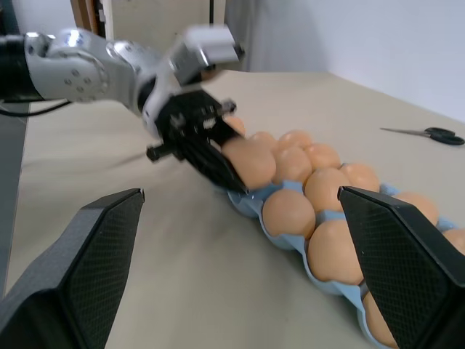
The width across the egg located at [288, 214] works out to 4.2 centimetres.
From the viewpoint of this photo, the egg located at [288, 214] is 22.9 centimetres away.
